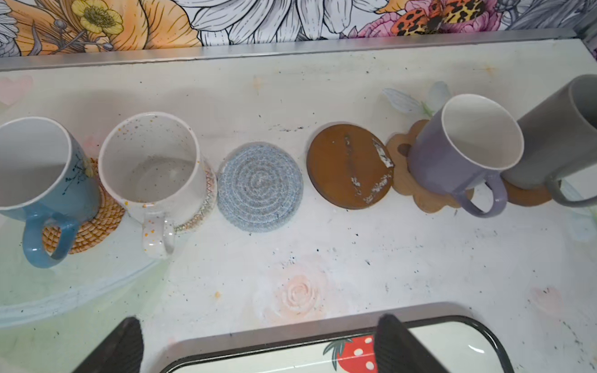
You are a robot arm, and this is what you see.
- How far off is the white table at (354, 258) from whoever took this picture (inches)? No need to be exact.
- 14 inches
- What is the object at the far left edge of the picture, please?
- A blue mug
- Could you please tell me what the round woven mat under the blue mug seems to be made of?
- Woven straw or wicker
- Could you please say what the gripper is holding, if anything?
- Nothing
